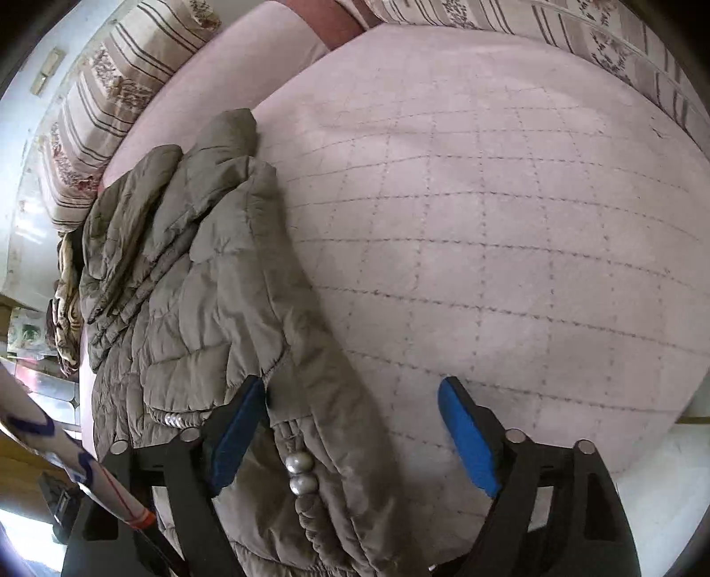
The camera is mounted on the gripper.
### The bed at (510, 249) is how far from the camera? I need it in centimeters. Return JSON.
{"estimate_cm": 12.0}

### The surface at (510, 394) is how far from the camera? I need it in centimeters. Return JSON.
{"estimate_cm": 10.2}

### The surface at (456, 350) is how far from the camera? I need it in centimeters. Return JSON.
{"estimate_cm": 12.1}

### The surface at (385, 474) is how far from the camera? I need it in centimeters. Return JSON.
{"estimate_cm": 10.7}

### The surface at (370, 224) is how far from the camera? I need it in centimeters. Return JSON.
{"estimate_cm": 17.0}

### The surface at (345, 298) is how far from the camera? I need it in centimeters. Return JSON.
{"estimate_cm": 16.1}

